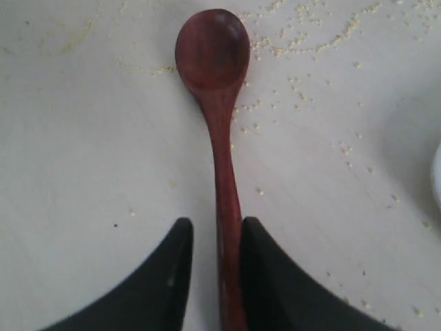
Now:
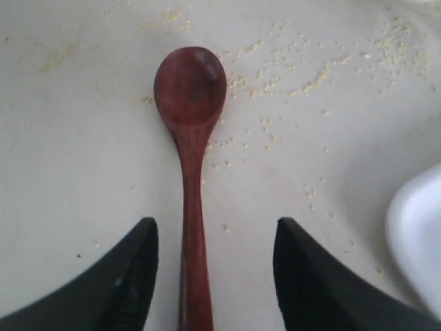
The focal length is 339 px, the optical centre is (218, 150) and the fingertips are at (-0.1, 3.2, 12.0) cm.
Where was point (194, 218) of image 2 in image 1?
[226, 181]
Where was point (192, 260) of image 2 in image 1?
[227, 223]
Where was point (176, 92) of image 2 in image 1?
[197, 58]
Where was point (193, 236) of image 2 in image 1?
[227, 199]
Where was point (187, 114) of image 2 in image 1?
[210, 79]
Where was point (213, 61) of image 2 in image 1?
[235, 21]
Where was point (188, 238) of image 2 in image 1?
[221, 201]
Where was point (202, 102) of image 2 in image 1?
[226, 65]
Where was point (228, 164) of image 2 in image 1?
[257, 127]
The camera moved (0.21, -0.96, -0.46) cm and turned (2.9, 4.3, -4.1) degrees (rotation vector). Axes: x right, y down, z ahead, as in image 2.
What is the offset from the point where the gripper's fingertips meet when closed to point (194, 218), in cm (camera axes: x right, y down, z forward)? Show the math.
Same point in image 1: (226, 181)
Lens distortion: small
Without the rotation = (226, 181) rotated by (-2.9, -4.3, 4.1) degrees = (198, 198)
Disparity in y = 198 - 218 = -20 px
Pixels from centre = 198 - 150 = 48 px
Depth = (focal length * move down - pixels from centre * move ahead) / disparity = (339 * (-0.96) - 48 * (-0.46)) / (-20) = (-325.44 - (-22.08)) / (-20) = -303.36 / (-20) = 15.2 cm
Right of the camera = (x - centre x) * depth / focal length = (194 - 218) * 15.2 / 339 = -1.1 cm
Down from the camera = (y - centre y) * depth / focal length = (218 - 150) * 15.2 / 339 = 3.0 cm
Offset = (right, down, depth) - fingertips = (-1.1, 3.0, 15.2) - (-0.1, 3.2, 12.0) = (-1.0, -0.2, 3.2) cm
Is that point where the fingertips would close? no
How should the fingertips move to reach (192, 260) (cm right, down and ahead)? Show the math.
Same point in image 1: (227, 223)
Lens distortion: small
Without the rotation = (227, 223) rotated by (-2.9, -4.3, 4.1) degrees = (196, 241)
Disparity in y = 241 - 260 = -19 px
Pixels from centre = 241 - 150 = 91 px
Depth = (focal length * move down - pixels from centre * move ahead) / disparity = (339 * (-0.96) - 91 * (-0.46)) / (-19) = (-325.44 - (-41.86)) / (-19) = -283.58 / (-19) = 14.9 cm
Right of the camera = (x - centre x) * depth / focal length = (192 - 218) * 14.9 / 339 = -1.1 cm
Down from the camera = (y - centre y) * depth / focal length = (260 - 150) * 14.9 / 339 = 4.8 cm
Offset = (right, down, depth) - fingertips = (-1.1, 4.8, 14.9) - (-0.1, 3.2, 12.0) = (-1.0, 1.6, 2.9) cm
Is that point where the fingertips would close? no
